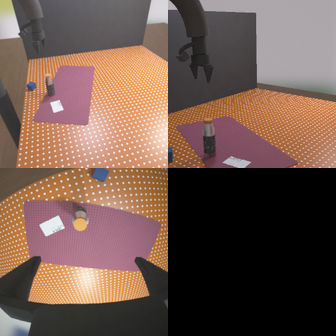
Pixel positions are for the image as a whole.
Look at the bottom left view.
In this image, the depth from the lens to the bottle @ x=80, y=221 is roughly 22 cm.
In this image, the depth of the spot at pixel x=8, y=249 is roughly 41 cm.
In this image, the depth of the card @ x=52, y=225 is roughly 36 cm.
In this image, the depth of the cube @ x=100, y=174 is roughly 24 cm.
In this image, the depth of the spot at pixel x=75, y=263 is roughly 46 cm.
